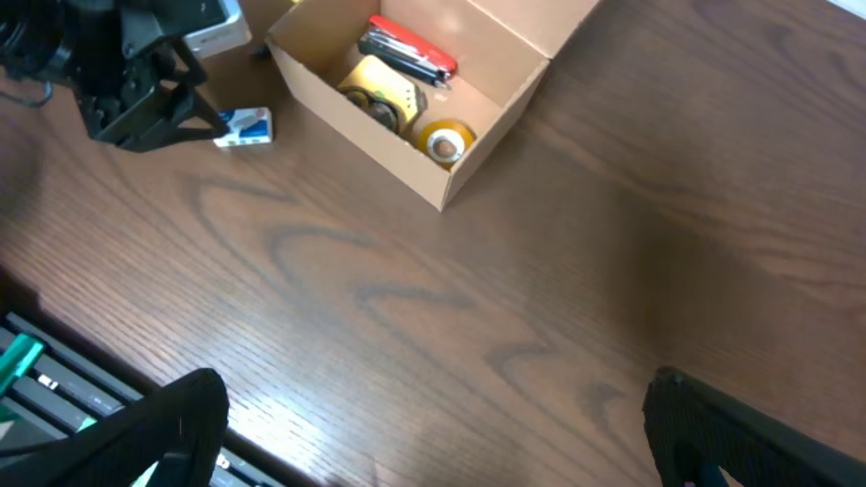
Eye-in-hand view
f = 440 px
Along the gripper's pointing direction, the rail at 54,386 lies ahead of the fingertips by 7.9 in.
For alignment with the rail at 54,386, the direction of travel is left.
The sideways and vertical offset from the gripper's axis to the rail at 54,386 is 12.1 in left and 7.2 in down.
